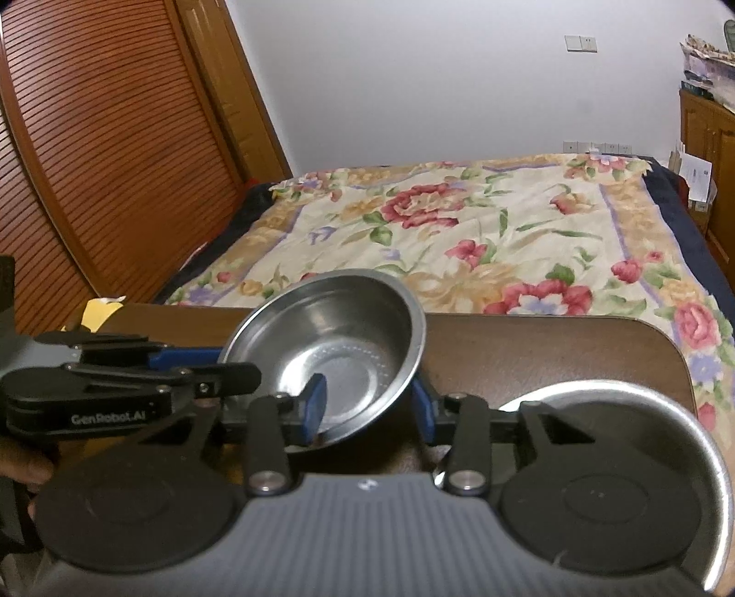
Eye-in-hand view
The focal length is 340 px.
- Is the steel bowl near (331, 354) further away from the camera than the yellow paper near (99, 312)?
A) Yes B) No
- B) No
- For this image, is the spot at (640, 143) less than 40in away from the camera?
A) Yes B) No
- B) No
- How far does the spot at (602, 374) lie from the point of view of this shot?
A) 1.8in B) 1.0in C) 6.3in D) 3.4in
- C) 6.3in
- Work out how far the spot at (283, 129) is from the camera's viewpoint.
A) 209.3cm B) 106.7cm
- A) 209.3cm
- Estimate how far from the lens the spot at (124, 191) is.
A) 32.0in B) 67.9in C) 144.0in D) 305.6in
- A) 32.0in
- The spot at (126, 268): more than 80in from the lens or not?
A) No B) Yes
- A) No
